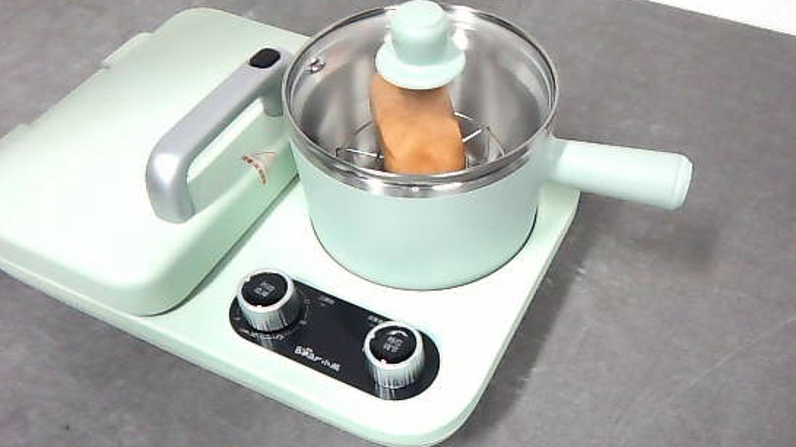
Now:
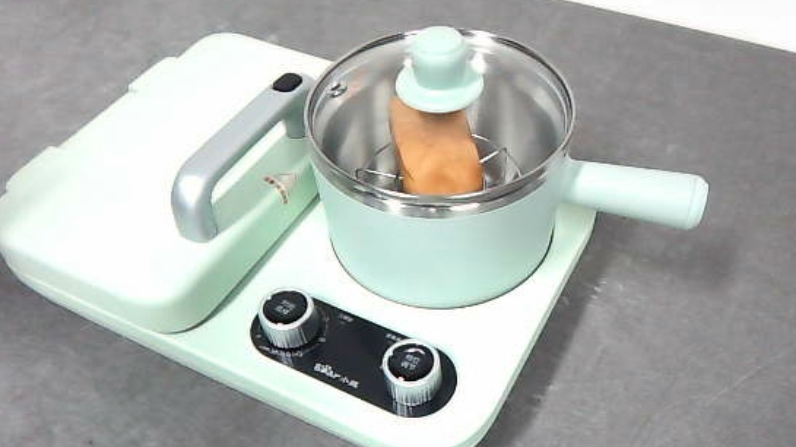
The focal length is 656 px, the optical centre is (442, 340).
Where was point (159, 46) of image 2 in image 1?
[134, 21]
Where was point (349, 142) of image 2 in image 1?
[329, 120]
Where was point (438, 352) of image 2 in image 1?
[421, 334]
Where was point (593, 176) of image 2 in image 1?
[577, 155]
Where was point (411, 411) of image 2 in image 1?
[393, 393]
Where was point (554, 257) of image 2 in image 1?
[538, 237]
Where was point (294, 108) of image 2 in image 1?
[272, 85]
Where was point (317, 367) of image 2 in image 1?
[298, 350]
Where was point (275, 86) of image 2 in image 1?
[252, 62]
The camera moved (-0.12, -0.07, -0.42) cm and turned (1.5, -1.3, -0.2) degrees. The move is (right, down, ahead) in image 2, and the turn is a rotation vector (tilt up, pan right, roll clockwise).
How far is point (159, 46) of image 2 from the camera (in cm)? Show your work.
Match in image 1: (134, 21)
Lens distortion: small
Corrected for the turn = (134, 21) rotated by (-1.5, 1.3, 0.2) degrees = (157, 44)
Disparity in x = 157 - 159 = -2 px, too small to triangulate
Depth: about 68.4 cm
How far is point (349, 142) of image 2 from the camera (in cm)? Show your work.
Match in image 1: (329, 120)
Lens distortion: small
Corrected for the turn = (329, 120) rotated by (-1.5, 1.3, 0.2) degrees = (346, 139)
Disparity in x = 346 - 349 = -3 px, too small to triangulate
Depth: about 41.8 cm
